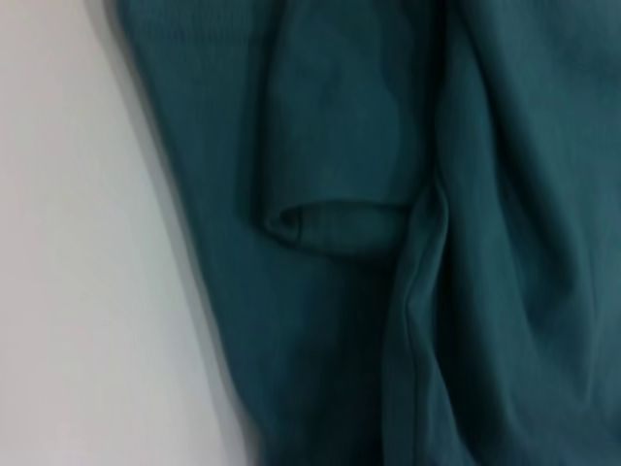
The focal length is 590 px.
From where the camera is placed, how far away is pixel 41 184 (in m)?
0.167

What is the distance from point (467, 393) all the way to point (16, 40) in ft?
0.629

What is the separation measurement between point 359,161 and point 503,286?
3.08 inches

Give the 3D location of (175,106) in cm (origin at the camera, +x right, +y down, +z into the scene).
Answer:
(-4.1, -4.2, 18.8)

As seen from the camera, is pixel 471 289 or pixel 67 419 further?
pixel 471 289

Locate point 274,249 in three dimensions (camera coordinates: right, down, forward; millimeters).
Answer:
(-10, 4, 199)

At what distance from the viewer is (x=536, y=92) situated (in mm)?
253

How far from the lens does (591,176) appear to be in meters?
0.287

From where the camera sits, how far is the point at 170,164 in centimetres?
18.7

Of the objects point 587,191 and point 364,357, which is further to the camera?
point 587,191

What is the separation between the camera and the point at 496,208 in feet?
0.763

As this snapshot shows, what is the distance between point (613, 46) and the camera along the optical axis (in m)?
0.283

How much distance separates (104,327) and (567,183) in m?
0.205

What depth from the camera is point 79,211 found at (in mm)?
172

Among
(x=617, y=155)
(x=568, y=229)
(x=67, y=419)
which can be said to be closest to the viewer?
(x=67, y=419)

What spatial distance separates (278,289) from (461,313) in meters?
0.072

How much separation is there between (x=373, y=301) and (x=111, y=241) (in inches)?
3.68

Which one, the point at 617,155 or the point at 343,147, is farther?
the point at 617,155

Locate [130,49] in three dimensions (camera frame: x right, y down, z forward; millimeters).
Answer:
(-54, -58, 184)

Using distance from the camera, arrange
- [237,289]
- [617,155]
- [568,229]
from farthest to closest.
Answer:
1. [617,155]
2. [568,229]
3. [237,289]

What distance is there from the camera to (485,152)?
0.755 feet

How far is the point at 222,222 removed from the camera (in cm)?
19.2

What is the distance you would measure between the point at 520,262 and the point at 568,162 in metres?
0.059
